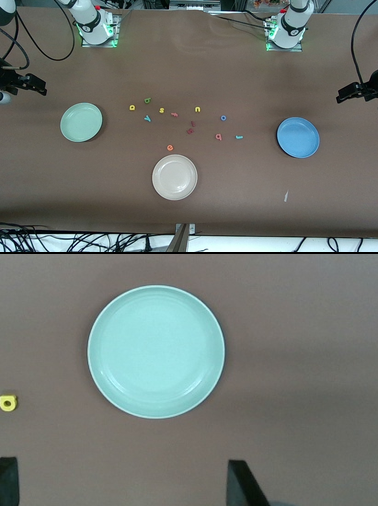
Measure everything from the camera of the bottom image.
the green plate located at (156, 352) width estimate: 19.8 centimetres.
